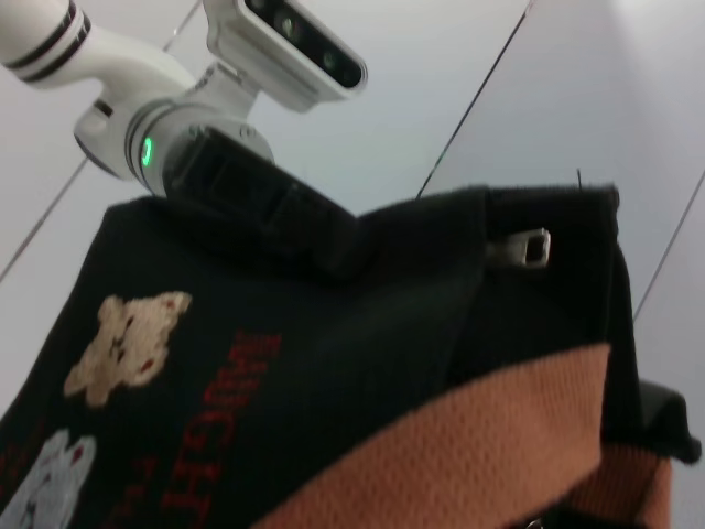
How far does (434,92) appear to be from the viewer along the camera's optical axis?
1001mm

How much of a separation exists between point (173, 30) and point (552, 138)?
0.493m

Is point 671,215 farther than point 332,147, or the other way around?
point 332,147

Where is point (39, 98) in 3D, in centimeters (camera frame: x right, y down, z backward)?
(-34.2, -17.9, -71.9)

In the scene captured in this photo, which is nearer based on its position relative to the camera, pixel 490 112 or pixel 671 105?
pixel 671 105

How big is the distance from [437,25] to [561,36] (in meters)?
0.177

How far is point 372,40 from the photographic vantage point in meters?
0.931

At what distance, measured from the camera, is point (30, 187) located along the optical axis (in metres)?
0.732

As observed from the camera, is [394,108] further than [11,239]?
Yes

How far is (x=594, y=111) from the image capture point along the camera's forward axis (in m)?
0.859

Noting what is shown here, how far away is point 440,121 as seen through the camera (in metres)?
1.013

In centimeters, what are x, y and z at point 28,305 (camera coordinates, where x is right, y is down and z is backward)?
(-37.1, 4.5, -75.2)

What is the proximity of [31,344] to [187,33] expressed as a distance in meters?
0.401

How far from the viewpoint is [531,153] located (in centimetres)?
89.6

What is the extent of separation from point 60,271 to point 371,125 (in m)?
0.454

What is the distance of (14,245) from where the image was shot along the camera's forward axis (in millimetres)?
732

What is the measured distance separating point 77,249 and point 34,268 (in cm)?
4.9

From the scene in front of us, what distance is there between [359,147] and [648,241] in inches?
16.12

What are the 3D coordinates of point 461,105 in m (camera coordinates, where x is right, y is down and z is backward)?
(0.155, -0.247, -1.030)

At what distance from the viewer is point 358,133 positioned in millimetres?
943

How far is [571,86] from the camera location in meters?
0.909
